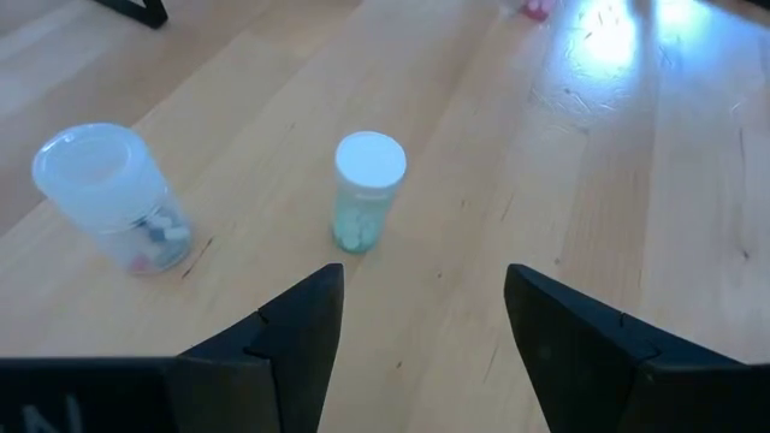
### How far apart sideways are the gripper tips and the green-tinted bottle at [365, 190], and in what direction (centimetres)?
1.9 to the left

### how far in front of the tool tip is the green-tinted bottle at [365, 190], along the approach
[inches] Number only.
1.5

